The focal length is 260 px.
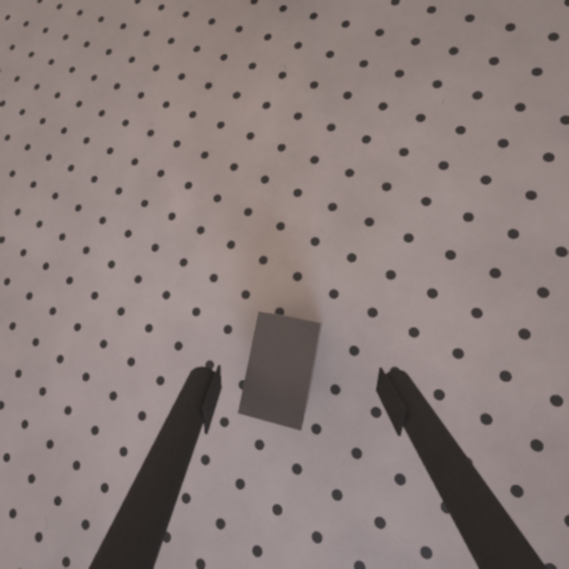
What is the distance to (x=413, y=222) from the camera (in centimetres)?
15.7

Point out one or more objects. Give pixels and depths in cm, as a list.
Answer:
- block (280,369): 11.5 cm

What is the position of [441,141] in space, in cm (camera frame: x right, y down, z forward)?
(9.6, -8.7, 16.1)

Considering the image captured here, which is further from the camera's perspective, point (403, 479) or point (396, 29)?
point (396, 29)

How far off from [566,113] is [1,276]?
0.391m

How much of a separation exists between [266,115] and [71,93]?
0.168 metres

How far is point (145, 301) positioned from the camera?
0.178 m

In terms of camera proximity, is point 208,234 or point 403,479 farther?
point 208,234

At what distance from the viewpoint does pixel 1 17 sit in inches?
9.44

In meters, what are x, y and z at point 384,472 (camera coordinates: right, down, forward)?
(0.054, 0.101, 0.142)

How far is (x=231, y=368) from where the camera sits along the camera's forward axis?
0.163 m

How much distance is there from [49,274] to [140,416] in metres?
0.125

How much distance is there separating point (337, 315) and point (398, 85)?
6.02 inches

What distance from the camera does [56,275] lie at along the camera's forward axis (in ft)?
0.631

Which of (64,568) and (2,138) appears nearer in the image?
(64,568)

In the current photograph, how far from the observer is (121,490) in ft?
0.536

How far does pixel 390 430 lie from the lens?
0.472 feet

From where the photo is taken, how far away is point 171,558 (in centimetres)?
15.3
